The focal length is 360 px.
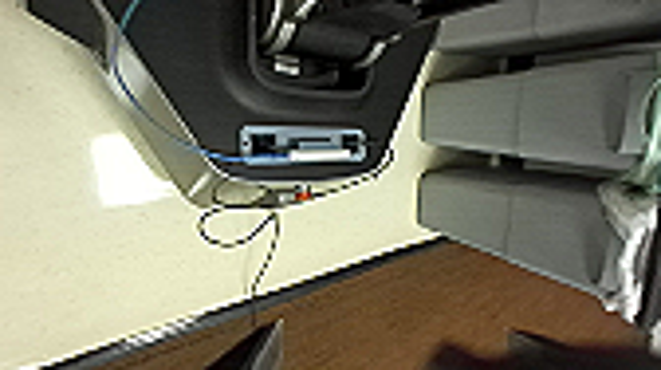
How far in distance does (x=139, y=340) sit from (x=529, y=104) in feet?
3.556

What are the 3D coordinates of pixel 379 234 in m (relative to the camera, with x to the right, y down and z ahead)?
(0.163, 0.162, 1.182)

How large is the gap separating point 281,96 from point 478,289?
4.581 feet

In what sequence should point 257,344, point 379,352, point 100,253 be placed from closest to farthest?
point 257,344 → point 100,253 → point 379,352

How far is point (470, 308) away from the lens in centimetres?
153.8

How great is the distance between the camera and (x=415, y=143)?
1213 mm

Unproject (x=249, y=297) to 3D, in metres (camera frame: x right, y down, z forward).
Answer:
(-0.211, 0.294, 0.936)

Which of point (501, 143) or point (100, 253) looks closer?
point (100, 253)

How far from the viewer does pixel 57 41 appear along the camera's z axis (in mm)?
642

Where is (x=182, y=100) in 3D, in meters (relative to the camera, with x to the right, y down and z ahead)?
(-0.182, -0.105, 0.442)

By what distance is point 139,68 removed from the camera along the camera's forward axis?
16.59 inches

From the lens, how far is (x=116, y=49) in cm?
41.3

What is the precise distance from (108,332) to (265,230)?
40.2 centimetres

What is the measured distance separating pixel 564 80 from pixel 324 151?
2.177ft

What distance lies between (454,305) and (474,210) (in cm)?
58.0

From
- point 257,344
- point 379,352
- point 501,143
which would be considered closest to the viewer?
point 257,344

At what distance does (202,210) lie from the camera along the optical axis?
0.830m

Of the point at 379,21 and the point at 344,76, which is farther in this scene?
the point at 344,76

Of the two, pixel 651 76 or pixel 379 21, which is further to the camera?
pixel 651 76

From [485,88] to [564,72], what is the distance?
195 millimetres

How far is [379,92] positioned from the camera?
63.2 cm

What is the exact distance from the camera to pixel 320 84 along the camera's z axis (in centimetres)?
60.0

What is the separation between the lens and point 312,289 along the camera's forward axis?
1055 mm
